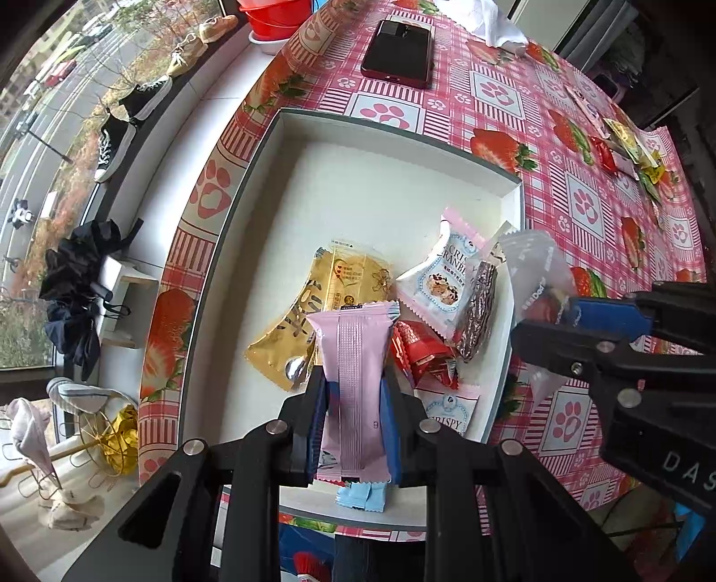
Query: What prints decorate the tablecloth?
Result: Strawberries and paw prints
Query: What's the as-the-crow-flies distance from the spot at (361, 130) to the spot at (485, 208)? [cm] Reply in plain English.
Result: 11.9cm
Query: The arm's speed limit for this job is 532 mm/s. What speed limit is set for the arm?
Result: 532 mm/s
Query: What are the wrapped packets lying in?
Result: A shallow white box or tray
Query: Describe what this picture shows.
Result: A black gripper holds a pink packet over a shallow white box of wrapped snacks on a patterned table, with a window and shoes off to the left.
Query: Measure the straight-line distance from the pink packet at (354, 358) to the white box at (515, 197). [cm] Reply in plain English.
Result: Looks like 18.5cm.
